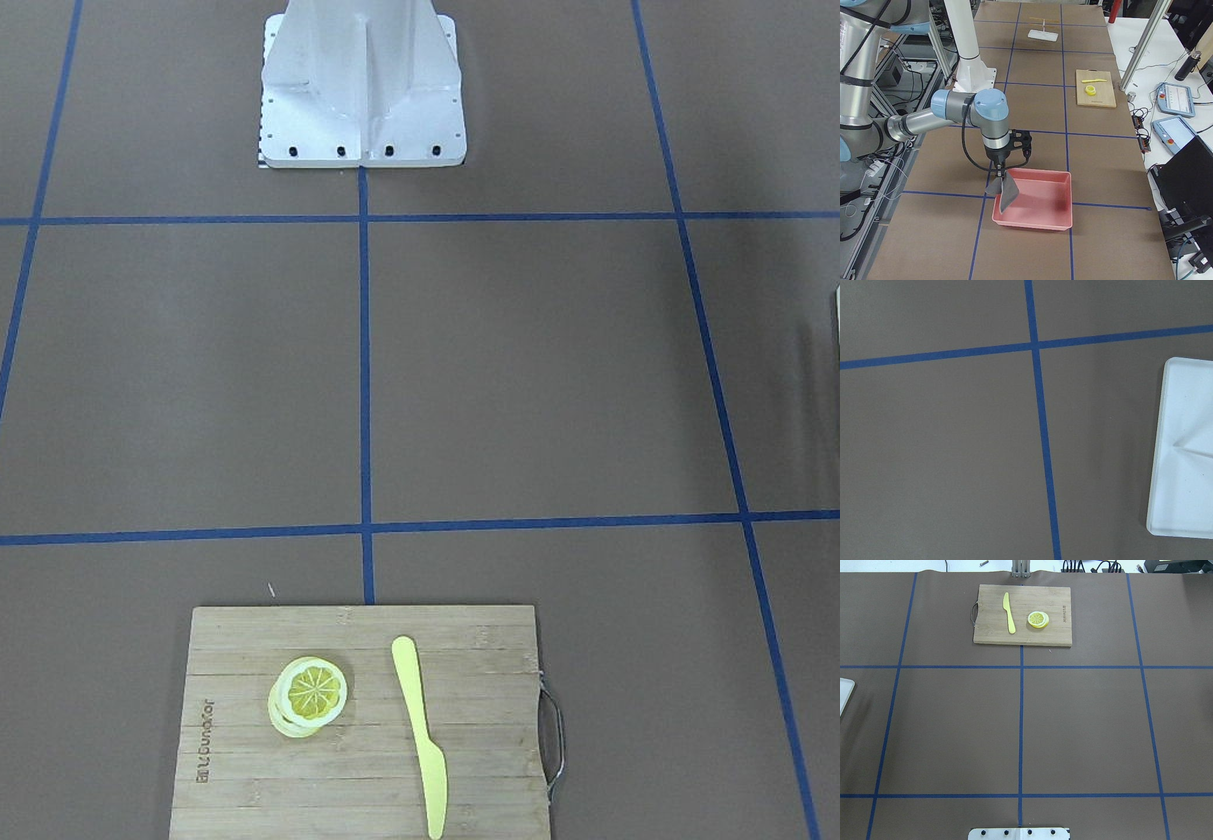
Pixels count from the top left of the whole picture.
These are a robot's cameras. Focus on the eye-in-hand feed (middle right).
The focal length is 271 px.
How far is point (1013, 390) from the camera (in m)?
0.359
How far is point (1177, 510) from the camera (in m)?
0.374
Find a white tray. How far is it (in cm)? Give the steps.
Location: (1187, 455)
Opposite edges: (1179, 357), (1179, 536)
Apparent span = 536 - 357 = 179 px
True span ≈ 24.5 cm
Distance = focal length × true span / apparent span = 271 × 24.5 / 179 = 37.1 cm
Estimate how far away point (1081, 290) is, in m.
0.356
